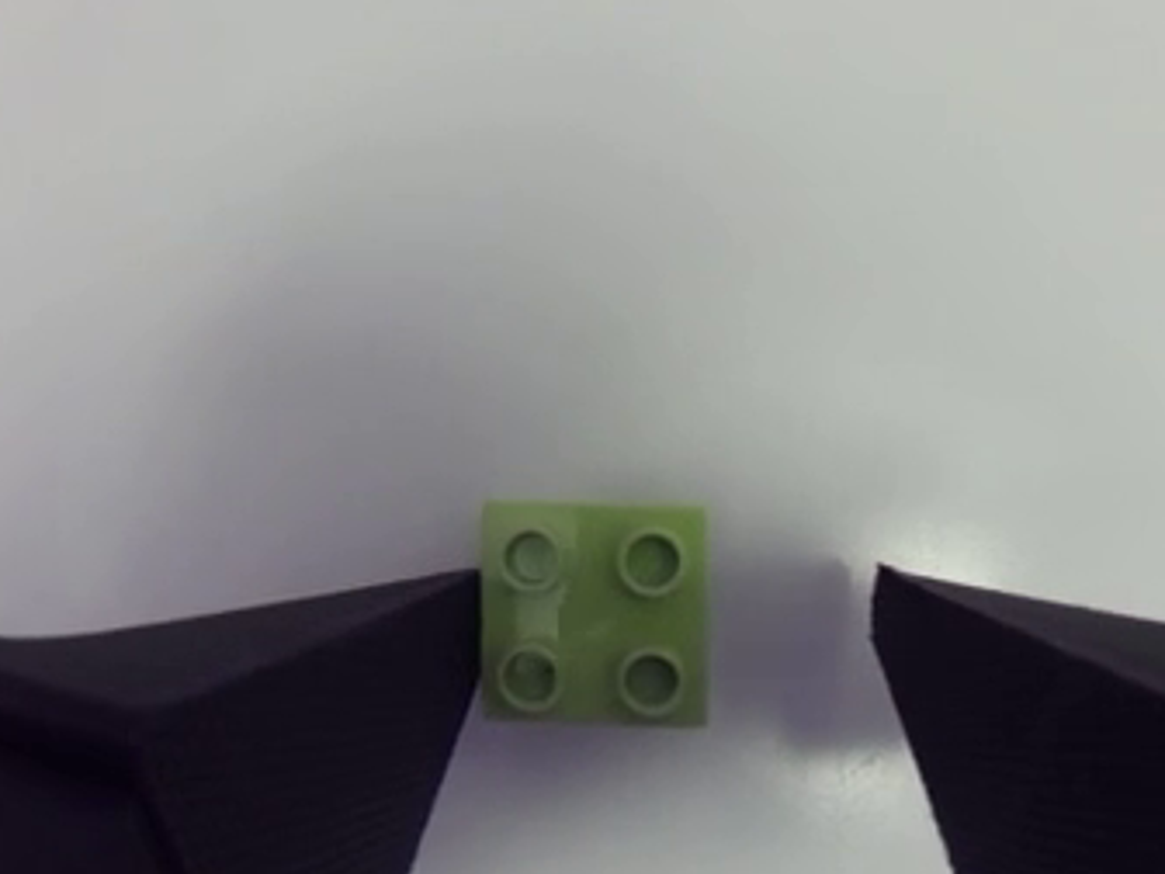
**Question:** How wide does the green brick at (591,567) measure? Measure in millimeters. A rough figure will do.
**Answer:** 31

